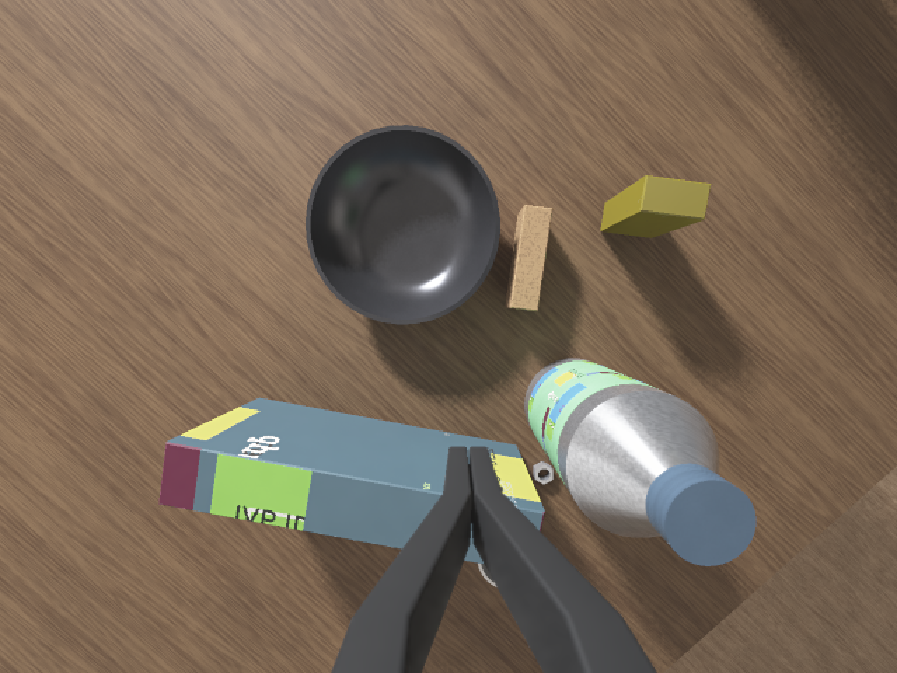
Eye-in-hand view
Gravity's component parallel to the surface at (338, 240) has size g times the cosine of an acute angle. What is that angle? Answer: 45°
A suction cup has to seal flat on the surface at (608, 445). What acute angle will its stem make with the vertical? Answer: 54°
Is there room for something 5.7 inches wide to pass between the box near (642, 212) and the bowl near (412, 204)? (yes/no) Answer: no
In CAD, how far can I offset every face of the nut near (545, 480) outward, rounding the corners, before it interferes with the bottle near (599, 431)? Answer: 0.5 inches
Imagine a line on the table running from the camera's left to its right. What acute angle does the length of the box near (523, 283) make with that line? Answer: 83°
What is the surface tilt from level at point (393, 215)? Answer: 0°
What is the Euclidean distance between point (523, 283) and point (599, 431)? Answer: 4.3 inches
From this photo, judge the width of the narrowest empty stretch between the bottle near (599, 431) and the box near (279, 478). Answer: 0.6 inches
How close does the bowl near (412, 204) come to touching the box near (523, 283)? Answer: 0.6 inches
